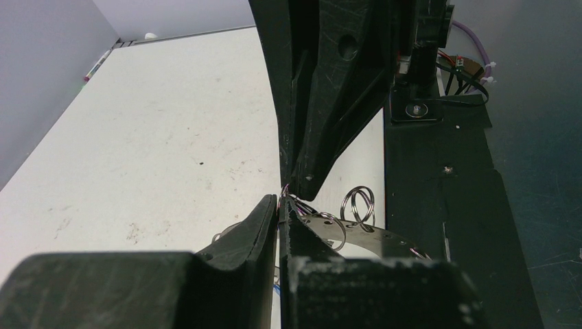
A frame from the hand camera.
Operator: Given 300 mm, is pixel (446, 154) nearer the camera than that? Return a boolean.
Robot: False
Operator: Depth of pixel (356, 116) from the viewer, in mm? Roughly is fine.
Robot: 164 mm.
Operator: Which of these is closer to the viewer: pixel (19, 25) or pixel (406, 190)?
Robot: Pixel (406, 190).
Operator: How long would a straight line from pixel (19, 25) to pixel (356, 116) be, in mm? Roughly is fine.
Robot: 830 mm.
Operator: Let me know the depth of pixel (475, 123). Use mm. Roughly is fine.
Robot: 401 mm.
